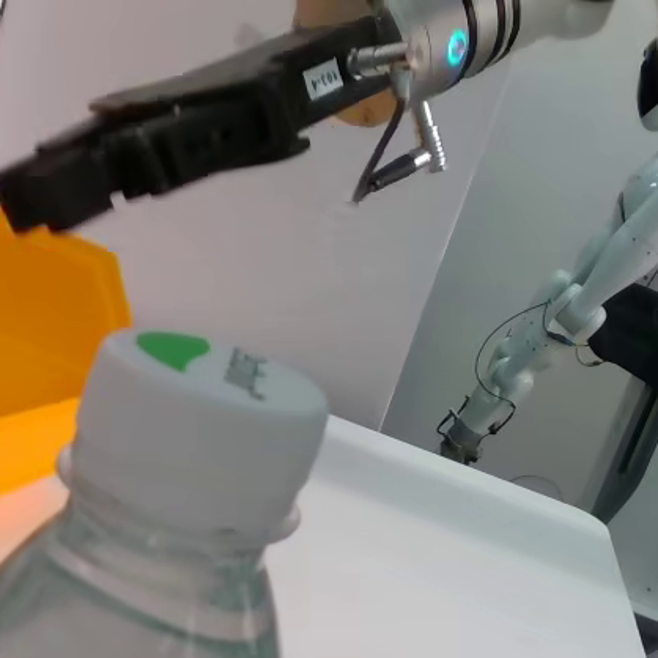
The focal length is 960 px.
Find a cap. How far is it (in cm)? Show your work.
Position in the image: (200, 413)
Endpoints: (84, 391), (306, 477)
Apparent span = sqrt((306 - 84)^2 + (477 - 391)^2) = 238 px
Actual span: about 3.1 cm
Distance from the camera = focal length * actual span / apparent span = 960 * 3.1 / 238 = 12.5 cm
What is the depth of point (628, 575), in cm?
212.5
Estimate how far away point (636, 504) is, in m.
2.09
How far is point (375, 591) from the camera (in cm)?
50.3
